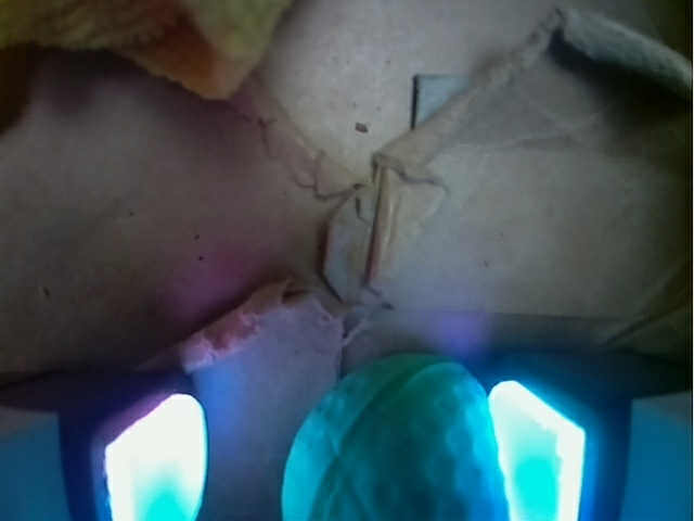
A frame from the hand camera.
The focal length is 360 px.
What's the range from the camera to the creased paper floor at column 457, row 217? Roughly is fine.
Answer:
about 58 millimeters
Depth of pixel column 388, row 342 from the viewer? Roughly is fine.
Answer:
about 63 millimeters
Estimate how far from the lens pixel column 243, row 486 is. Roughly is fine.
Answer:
about 67 millimeters
